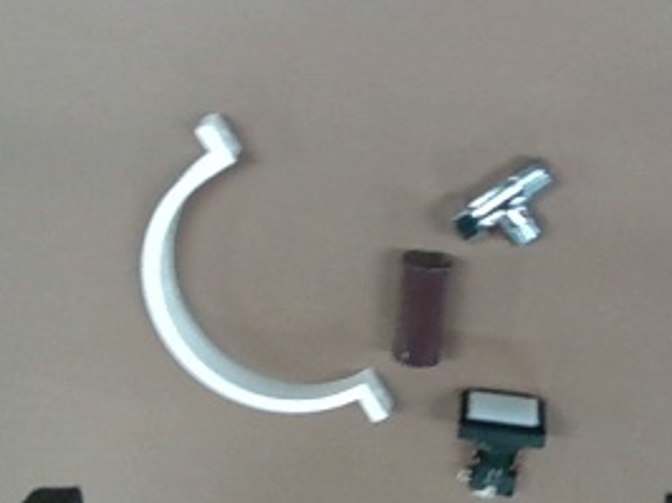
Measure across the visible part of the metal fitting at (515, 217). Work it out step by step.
Physical size ≈ 3.9 cm
Endpoints: (492, 184), (534, 242)
Size in pixels = √((534 − 492)² + (242 − 184)²) = 72 px
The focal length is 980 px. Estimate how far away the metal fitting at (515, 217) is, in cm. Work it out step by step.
Depth = focal length × physical size / size in pixels = 980 × 3.9 / 72 = 53.1 cm
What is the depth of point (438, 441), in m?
0.595
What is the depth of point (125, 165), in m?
0.565
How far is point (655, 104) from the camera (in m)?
0.538
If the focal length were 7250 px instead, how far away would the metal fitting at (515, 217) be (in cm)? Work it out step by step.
Depth = focal length × physical size / size in pixels = 7250 × 3.9 / 72 = 392.7 cm
